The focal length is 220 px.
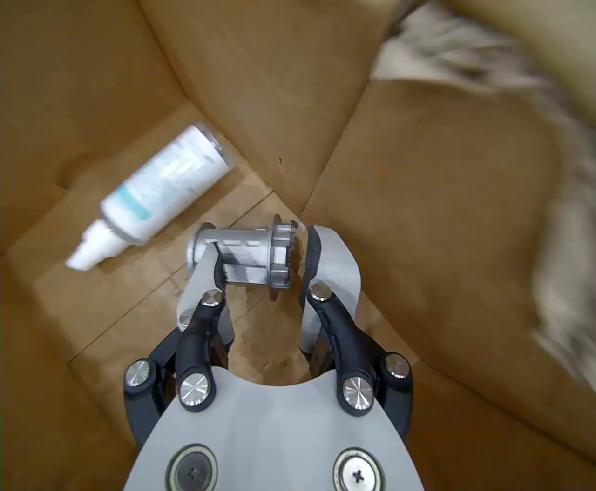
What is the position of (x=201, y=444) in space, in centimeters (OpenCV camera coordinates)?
(-1.6, 4.3, 4.9)

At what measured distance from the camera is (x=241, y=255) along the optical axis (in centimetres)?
14.3

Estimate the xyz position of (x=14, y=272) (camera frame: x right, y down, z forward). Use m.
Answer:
(-0.232, 0.024, 0.195)

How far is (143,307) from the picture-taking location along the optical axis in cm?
18.8

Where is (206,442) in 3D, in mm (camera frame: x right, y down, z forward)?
(-16, 43, 49)

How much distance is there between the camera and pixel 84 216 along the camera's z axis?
205 mm

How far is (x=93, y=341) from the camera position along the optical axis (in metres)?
0.185

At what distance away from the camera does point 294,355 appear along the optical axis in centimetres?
17.0

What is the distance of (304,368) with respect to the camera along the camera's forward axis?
0.547ft

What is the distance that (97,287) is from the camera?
0.637 feet

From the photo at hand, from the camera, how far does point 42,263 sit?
198mm

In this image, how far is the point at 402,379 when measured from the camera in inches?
2.69
